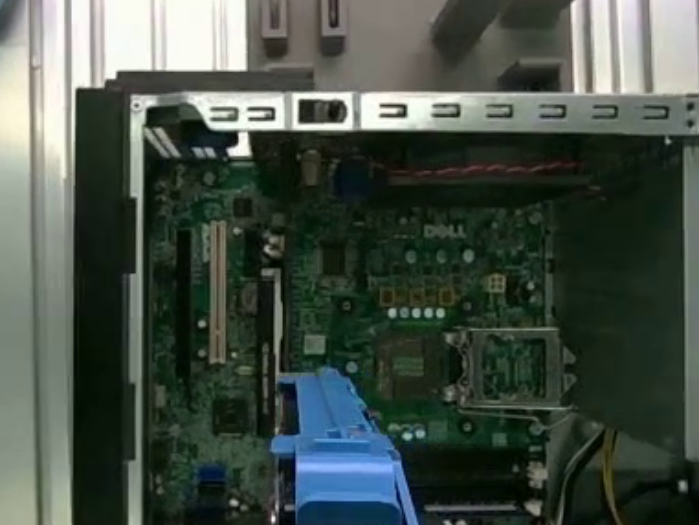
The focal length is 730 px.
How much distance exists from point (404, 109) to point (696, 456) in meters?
0.19

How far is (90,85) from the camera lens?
0.46 metres

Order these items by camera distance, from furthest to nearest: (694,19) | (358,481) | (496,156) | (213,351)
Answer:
(694,19), (213,351), (496,156), (358,481)

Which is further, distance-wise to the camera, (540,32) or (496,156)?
(540,32)

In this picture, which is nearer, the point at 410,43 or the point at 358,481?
the point at 358,481

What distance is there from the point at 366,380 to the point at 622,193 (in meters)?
0.18

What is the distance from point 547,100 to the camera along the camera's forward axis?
30.5 cm

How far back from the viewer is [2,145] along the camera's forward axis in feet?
1.48

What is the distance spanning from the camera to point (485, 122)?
302 mm

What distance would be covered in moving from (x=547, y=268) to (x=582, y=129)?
171mm

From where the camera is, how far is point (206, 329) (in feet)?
1.43

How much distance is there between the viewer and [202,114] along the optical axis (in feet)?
0.95

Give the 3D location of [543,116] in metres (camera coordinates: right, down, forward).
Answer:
(0.079, -0.060, 0.305)

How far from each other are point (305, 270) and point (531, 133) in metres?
0.18

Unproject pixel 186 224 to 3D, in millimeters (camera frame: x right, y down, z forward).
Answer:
(-101, -23, 442)

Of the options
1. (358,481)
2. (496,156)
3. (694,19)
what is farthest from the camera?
(694,19)

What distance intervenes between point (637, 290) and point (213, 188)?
0.24 m

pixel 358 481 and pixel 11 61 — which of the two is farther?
pixel 11 61

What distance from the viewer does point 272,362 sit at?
0.38 metres

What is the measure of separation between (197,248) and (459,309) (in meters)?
0.17

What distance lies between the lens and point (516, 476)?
452mm

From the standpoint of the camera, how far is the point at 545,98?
0.30 m

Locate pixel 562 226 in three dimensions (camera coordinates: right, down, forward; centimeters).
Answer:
(12.9, -2.2, 45.7)
